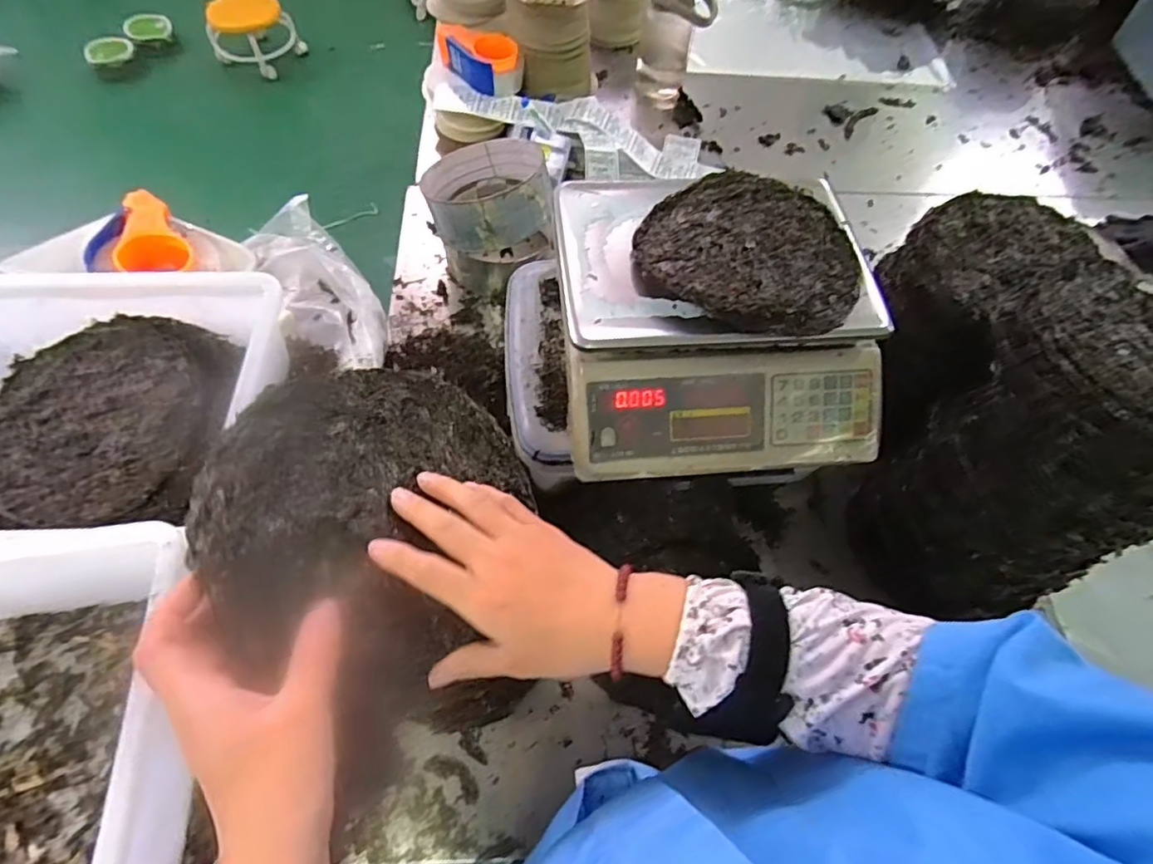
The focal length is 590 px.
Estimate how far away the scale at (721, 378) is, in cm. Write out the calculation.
Edges: (565, 328), (892, 328)
True size ≈ 35.9 cm
Size in pixels = 892 - 565 = 327 px
Distance from the camera = focal length · true size / size in pixels = 590 · 35.9 / 327 = 64.8 cm
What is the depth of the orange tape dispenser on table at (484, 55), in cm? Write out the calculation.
Edges: (439, 57), (522, 57)
True size ≈ 14.8 cm
Size in pixels = 522 - 439 = 83 px
Distance from the camera = focal length · true size / size in pixels = 590 · 14.8 / 83 = 105.2 cm
